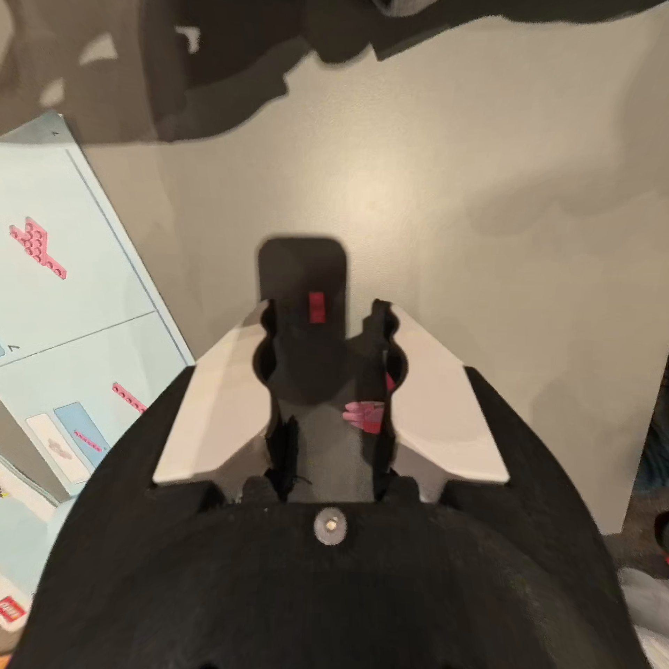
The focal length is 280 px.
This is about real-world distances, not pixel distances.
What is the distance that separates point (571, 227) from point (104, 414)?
0.289 metres

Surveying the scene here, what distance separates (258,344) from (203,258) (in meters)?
0.077

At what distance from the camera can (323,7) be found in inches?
4.63

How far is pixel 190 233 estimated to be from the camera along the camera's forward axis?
14.6cm

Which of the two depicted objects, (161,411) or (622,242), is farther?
(622,242)

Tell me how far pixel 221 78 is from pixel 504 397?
22.5cm

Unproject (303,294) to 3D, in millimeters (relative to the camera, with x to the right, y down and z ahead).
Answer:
(-17, -22, 156)

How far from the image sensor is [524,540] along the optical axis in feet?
0.170

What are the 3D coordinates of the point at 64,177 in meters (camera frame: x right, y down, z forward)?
(-0.131, -0.076, 0.137)

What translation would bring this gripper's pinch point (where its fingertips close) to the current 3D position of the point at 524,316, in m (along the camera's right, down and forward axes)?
(0.108, 0.005, 0.007)

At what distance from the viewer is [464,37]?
0.396 feet

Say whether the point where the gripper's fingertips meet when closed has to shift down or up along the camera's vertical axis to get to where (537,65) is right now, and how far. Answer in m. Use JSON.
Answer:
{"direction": "up", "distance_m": 0.103}

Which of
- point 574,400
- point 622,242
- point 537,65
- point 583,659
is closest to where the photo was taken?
point 583,659

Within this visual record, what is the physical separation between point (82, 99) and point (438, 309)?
0.198m

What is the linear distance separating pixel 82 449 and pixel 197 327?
0.396 ft

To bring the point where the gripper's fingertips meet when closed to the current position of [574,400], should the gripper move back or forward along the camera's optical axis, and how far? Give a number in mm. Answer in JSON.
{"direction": "forward", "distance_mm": 24}

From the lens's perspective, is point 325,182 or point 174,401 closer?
point 174,401

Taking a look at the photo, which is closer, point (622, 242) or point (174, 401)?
point (174, 401)

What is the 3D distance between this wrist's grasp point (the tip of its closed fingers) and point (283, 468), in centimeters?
11.9

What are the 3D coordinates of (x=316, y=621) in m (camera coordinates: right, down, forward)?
(-0.003, 0.041, 0.040)

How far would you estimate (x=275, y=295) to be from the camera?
0.156m

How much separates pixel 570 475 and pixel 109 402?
0.308 meters

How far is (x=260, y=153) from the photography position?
0.441 feet

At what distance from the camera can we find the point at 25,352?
0.541ft

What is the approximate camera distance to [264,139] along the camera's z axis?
0.435 feet

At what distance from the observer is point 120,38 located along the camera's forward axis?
4.75 inches

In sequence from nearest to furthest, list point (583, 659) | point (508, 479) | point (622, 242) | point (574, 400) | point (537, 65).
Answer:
point (583, 659) → point (508, 479) → point (537, 65) → point (622, 242) → point (574, 400)
